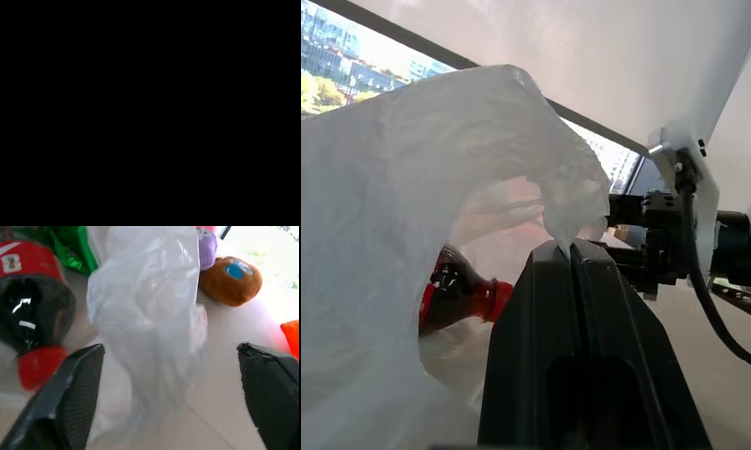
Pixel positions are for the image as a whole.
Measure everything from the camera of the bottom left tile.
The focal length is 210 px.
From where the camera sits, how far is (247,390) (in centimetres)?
9.0

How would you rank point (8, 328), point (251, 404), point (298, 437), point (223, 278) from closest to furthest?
1. point (298, 437)
2. point (251, 404)
3. point (8, 328)
4. point (223, 278)

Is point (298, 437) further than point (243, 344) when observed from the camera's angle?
No

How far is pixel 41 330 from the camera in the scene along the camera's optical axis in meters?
0.123

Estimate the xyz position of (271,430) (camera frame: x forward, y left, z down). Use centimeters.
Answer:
(7.2, -4.2, 3.2)

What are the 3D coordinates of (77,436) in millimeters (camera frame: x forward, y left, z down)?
(67, 23, 32)

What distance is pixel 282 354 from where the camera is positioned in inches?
2.99

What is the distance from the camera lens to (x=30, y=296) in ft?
0.401

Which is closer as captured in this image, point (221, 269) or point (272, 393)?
point (272, 393)

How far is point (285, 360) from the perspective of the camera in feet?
0.233

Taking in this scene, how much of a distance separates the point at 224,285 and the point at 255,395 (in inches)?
9.86

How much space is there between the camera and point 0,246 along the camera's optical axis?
12.8 cm

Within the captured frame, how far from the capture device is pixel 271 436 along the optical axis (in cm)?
7.2

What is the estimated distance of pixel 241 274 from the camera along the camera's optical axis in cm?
29.9

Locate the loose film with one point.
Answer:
(148,313)

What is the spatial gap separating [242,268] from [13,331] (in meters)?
0.302

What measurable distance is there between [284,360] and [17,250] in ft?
0.515

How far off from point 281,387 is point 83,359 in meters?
0.067
